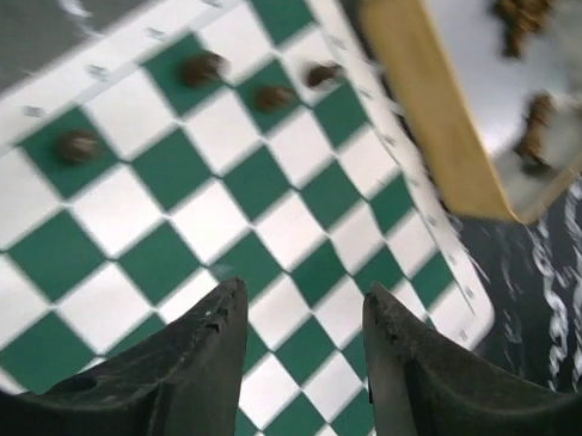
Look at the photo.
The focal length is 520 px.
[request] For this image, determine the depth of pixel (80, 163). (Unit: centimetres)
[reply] Roughly 26.5 cm.
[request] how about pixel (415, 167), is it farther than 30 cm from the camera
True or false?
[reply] True.
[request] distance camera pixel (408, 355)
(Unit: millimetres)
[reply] Roughly 87 mm.
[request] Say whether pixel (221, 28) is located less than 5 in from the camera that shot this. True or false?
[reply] False.
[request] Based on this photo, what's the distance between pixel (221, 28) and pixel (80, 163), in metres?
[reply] Roughly 0.108 m.
